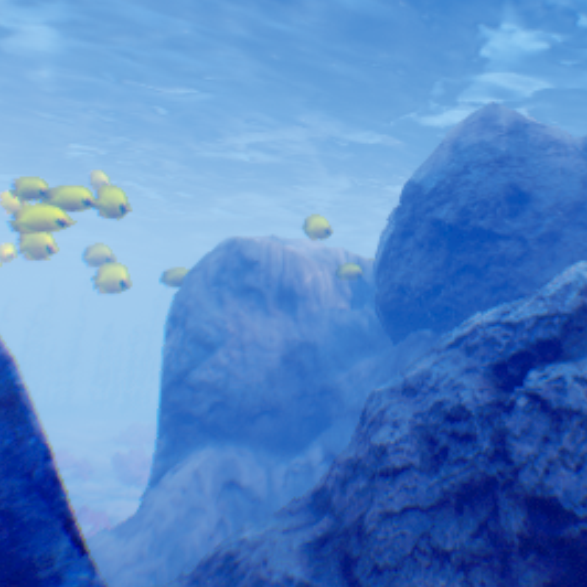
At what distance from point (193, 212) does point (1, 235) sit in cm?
2584

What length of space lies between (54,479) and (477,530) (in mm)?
2926

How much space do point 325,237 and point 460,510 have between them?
48280 millimetres

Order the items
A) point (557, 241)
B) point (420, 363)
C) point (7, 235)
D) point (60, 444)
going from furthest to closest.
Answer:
point (7, 235) > point (60, 444) > point (557, 241) > point (420, 363)

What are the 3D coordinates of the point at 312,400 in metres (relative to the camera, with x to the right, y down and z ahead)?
(0.44, 1.77, 13.52)

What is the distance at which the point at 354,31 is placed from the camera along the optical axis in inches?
716

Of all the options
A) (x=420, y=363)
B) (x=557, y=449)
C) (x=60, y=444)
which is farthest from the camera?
(x=60, y=444)

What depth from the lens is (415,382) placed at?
6616mm

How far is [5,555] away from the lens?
3.71m

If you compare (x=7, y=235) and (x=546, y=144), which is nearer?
(x=546, y=144)

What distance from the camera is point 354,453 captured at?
664 cm

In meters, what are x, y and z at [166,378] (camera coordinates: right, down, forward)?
(-2.09, 1.31, 13.46)

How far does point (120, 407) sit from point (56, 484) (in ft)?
177

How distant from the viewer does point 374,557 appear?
570 cm

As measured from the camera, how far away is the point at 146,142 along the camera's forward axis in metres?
31.5

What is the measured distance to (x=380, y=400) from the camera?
6.79 metres

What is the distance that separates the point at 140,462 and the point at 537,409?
2316 centimetres

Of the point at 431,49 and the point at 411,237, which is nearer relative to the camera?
the point at 411,237

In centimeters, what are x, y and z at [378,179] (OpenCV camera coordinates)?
(427, -569, 3447)

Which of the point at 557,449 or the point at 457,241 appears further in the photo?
the point at 457,241

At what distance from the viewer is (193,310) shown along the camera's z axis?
44.5 ft

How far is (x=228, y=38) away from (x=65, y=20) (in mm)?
4474

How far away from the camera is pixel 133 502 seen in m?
22.9
